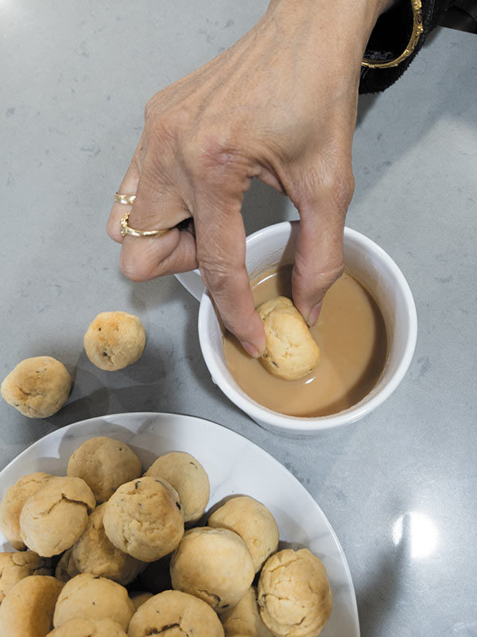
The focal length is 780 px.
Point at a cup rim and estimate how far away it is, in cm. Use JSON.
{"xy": [316, 420], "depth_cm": 31.2}
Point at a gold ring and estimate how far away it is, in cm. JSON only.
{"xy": [140, 232], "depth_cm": 32.2}
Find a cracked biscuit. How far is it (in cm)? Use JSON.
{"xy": [175, 617], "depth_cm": 30.8}
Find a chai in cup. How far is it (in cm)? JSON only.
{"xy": [335, 341], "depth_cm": 35.1}
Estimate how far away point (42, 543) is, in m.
0.33
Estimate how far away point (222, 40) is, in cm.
45.7
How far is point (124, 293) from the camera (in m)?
0.42
